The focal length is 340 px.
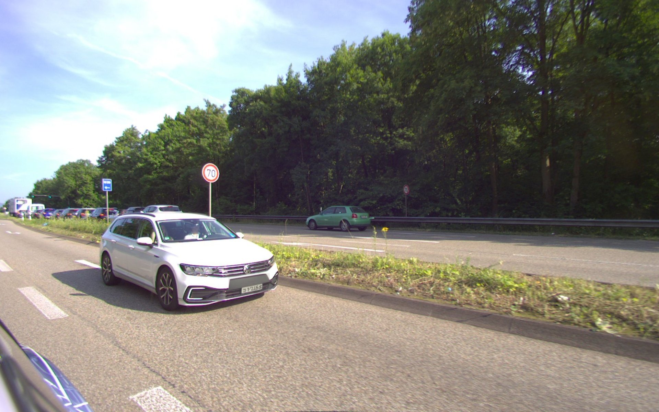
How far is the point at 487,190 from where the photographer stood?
21358 millimetres

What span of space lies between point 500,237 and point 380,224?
18.4 ft

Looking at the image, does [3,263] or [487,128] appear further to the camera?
[487,128]

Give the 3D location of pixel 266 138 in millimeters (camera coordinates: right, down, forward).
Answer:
(-6113, -6741, 35936)

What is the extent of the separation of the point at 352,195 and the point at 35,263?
799 inches

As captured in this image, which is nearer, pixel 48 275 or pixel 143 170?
pixel 48 275

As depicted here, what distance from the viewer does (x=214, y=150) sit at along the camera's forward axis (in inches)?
1714

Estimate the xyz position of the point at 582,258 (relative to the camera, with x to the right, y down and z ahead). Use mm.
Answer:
(6018, 1209, 7981)

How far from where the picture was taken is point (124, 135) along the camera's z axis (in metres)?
61.4

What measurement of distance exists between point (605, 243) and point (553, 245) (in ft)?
7.50

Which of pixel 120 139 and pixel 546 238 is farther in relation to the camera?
pixel 120 139

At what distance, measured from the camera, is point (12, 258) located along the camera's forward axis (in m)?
11.5

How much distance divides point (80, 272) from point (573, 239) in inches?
645

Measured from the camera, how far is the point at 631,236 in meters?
13.5

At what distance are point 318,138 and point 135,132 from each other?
162 ft

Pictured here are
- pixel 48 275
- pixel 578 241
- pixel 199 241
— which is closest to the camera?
pixel 199 241

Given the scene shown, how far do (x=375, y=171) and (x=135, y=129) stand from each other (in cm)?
4738

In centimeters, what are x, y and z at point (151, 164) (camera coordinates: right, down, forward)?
(-2545, -577, 5056)

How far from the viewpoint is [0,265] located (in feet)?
32.4

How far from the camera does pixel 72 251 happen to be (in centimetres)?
1354

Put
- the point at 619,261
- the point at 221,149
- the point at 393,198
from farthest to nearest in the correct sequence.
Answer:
the point at 221,149 > the point at 393,198 > the point at 619,261

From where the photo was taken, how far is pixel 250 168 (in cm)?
3261

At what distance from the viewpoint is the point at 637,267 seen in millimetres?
6739
